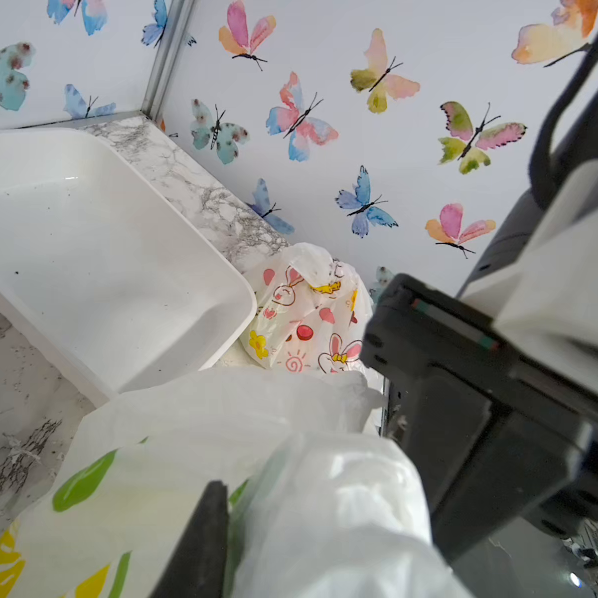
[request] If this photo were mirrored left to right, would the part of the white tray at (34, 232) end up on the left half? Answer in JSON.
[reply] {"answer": "no"}
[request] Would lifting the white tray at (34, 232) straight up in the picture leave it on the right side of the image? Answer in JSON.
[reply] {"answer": "no"}
